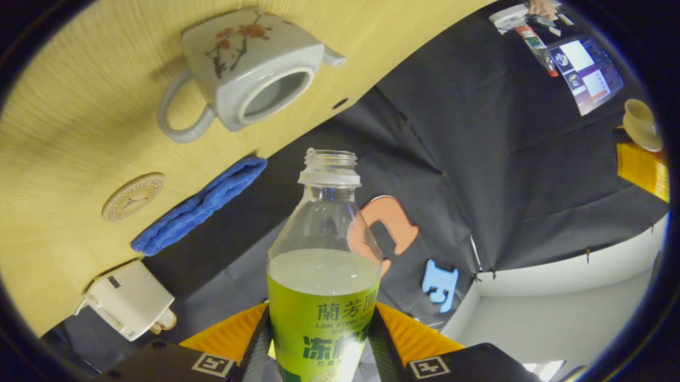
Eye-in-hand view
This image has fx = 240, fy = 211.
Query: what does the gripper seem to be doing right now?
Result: It seems to be holding a drink bottle, possibly to move it or pour from it.
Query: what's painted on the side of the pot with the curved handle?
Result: It has a branch with reddish blossoms painted on it.
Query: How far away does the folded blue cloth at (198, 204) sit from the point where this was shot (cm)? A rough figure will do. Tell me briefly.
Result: Approximately 41cm.
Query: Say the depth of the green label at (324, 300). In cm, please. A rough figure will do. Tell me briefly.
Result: It's 9cm away.
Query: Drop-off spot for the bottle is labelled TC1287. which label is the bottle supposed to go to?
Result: TC1287
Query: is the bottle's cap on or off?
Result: Off, the bottle is open
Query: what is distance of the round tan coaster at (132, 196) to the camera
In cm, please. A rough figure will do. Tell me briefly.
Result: The depth is 20cm.
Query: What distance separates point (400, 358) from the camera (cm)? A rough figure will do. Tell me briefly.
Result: The depth is 7cm.
